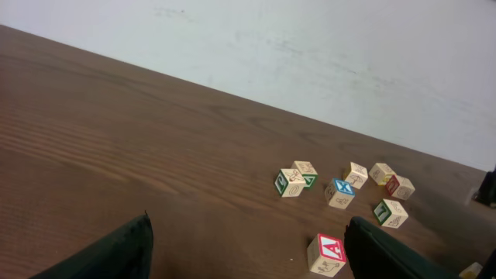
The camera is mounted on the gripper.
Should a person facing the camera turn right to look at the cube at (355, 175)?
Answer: no
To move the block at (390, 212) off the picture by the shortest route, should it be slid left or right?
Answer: right
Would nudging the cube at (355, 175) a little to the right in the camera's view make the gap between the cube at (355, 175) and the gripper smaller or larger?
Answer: larger
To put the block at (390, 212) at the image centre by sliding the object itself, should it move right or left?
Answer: left
